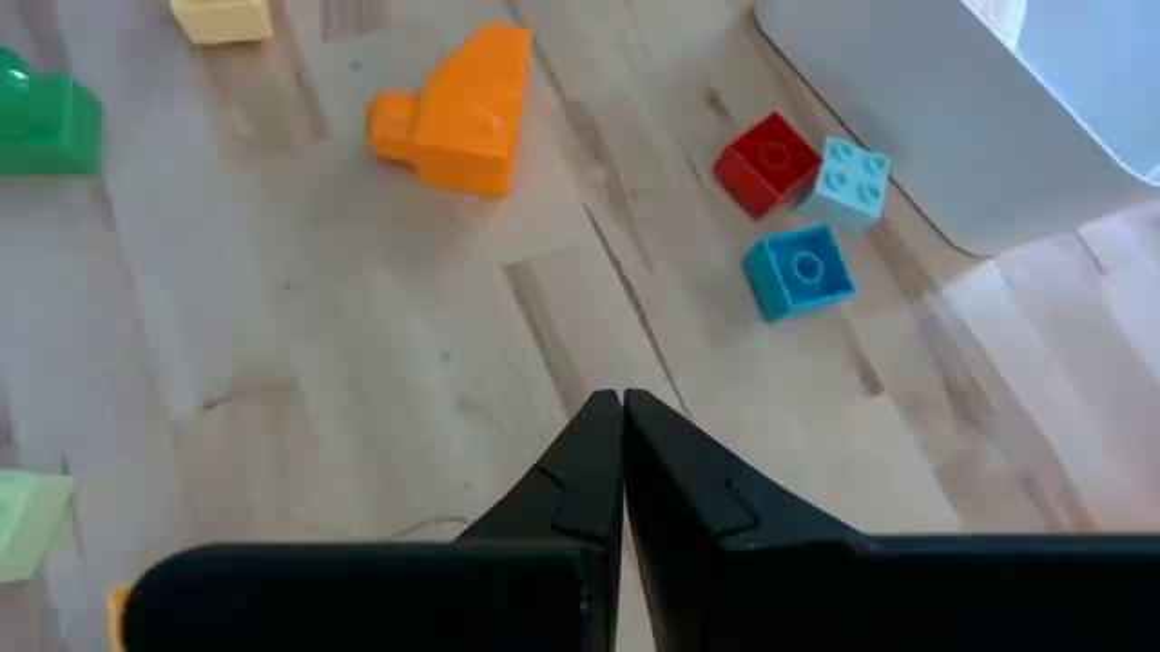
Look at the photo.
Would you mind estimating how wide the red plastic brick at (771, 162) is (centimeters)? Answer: About 3.9 centimeters.
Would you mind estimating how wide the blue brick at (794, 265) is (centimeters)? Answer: About 3.8 centimeters.
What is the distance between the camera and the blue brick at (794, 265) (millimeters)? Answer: About 237 millimeters.
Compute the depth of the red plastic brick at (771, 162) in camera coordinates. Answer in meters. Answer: About 0.260 meters.
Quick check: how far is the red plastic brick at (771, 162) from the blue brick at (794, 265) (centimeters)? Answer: About 5.3 centimeters.
